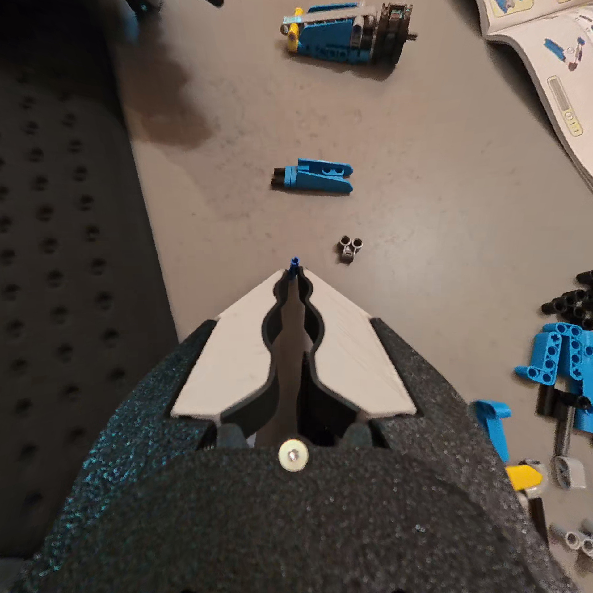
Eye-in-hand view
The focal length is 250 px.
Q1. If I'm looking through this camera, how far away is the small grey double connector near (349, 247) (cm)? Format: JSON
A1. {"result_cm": 16.4}

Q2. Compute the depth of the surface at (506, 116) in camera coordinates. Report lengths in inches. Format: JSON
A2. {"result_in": 7.4}

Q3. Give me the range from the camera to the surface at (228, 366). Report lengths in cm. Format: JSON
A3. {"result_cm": 7.6}

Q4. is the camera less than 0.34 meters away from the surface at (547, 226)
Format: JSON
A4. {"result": true}

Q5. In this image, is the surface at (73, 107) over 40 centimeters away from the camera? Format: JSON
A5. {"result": false}

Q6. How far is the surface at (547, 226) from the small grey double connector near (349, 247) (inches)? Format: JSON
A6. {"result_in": 5.4}

